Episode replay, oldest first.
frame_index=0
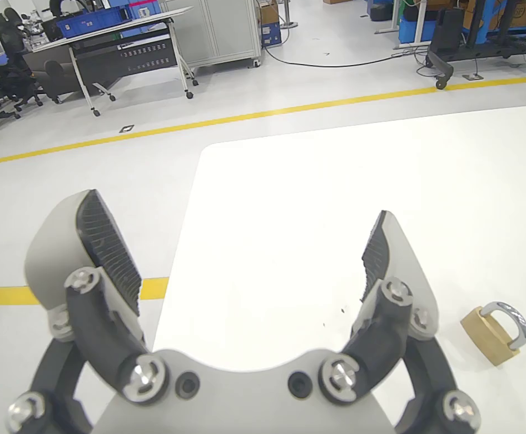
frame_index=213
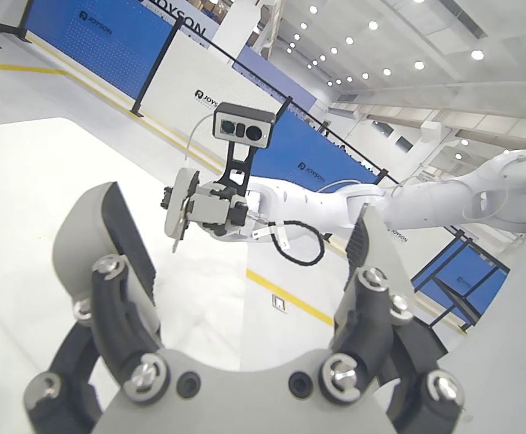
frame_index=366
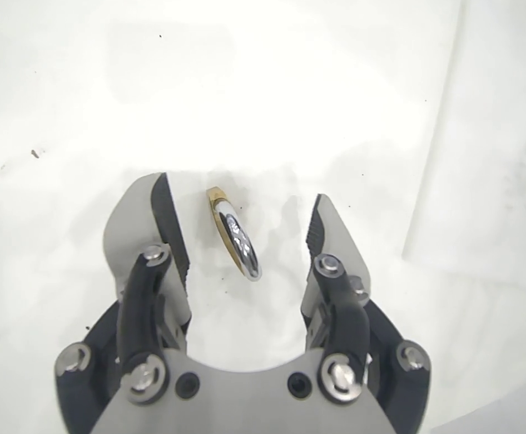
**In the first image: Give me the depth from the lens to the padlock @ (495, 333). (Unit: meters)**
0.23 meters.

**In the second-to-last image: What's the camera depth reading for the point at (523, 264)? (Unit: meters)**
0.35 meters.

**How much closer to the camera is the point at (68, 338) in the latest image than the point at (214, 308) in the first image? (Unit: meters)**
0.16 meters.

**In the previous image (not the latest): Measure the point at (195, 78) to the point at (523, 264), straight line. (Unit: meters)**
2.93 meters.

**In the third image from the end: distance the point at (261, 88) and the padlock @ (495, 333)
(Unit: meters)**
2.63 meters.

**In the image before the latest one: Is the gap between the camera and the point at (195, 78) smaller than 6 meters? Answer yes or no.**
Yes.

